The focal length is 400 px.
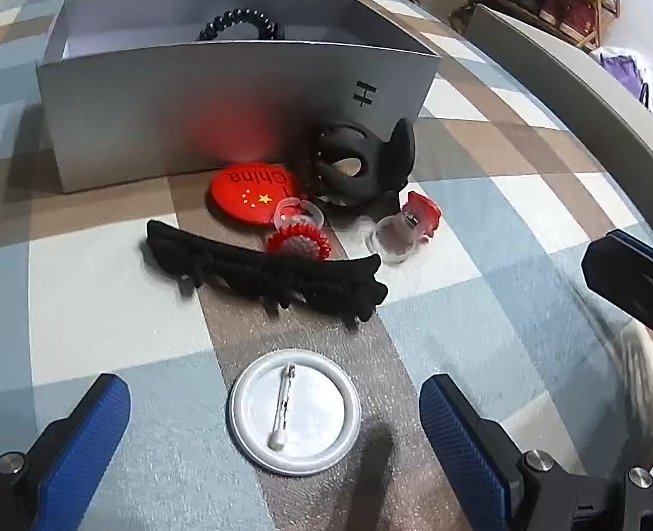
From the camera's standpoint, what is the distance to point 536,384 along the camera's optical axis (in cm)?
15.4

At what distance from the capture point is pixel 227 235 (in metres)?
0.157

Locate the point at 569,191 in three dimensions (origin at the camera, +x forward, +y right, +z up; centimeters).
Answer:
(27.2, 19.4, 5.8)

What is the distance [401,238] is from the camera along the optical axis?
0.586 ft

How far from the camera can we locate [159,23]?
0.184 metres

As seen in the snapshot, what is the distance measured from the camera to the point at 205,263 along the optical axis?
0.441 feet

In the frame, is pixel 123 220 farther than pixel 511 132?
No

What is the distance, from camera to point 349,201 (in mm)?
163

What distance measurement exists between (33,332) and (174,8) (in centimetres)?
18.5

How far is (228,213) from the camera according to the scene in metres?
0.156

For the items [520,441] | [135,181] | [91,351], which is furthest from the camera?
[135,181]

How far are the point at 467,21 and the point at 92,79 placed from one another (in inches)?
71.11

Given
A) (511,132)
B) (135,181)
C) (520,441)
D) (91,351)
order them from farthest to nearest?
1. (511,132)
2. (135,181)
3. (520,441)
4. (91,351)

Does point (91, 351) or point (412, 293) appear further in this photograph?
point (412, 293)

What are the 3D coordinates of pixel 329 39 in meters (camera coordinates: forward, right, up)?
(0.239, 0.006, 0.151)

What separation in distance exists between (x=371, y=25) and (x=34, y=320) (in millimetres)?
235

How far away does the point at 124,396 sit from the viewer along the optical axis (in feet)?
0.332

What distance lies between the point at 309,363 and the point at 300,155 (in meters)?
0.107

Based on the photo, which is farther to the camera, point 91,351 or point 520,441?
point 520,441

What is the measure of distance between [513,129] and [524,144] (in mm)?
21

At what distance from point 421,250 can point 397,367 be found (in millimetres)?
62

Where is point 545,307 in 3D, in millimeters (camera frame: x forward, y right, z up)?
(184, 113, -21)

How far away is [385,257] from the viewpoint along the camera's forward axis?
172mm
